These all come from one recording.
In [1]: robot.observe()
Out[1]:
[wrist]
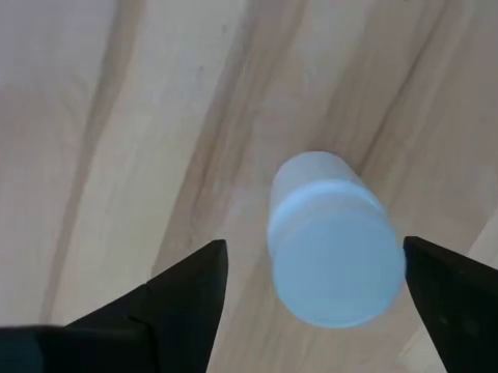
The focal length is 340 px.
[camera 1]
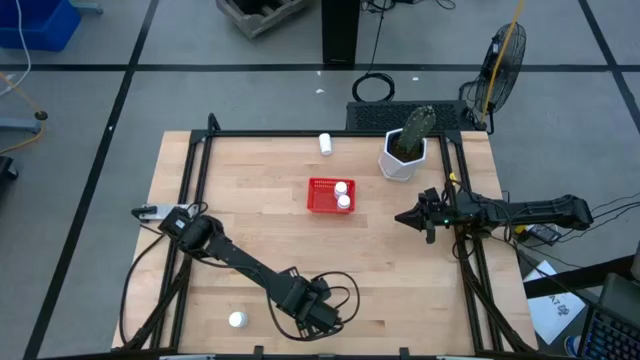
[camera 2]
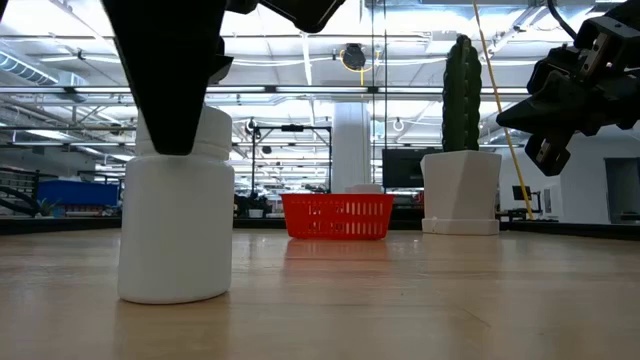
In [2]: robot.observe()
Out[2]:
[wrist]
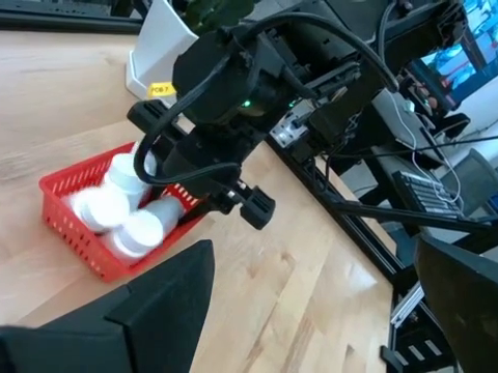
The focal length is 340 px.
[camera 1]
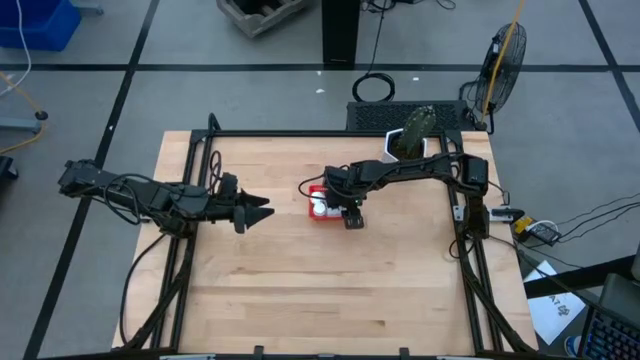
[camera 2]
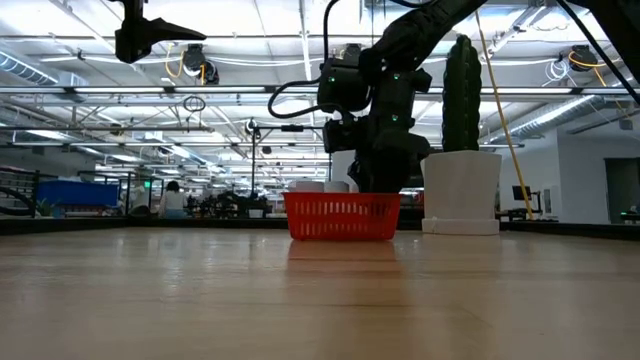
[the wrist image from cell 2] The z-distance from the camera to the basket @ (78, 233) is 29.4 centimetres.
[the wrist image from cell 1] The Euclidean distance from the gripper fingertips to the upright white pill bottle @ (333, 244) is 2.4 centimetres.
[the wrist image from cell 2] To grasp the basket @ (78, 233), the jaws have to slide left.
